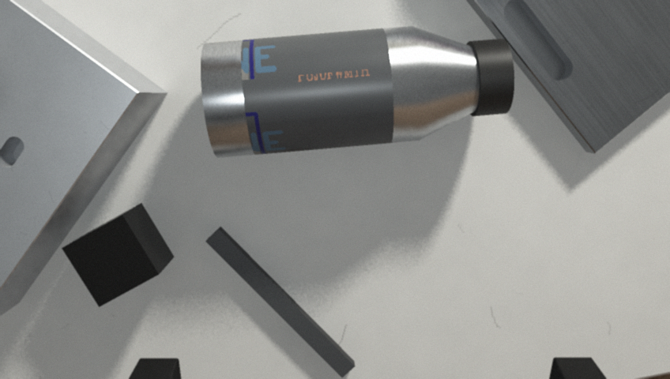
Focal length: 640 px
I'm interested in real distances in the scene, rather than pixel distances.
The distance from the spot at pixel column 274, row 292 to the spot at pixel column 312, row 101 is 10cm.
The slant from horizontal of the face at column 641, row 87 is 0°.
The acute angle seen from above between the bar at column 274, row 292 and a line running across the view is 47°.
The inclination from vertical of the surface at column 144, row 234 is 0°.
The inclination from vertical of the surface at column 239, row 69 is 62°.
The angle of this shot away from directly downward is 9°.
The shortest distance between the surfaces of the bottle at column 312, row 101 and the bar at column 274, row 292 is 4cm.
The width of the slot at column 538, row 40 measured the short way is 1cm.
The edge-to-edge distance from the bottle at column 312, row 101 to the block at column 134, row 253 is 4cm.
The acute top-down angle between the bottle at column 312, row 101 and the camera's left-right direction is 5°.
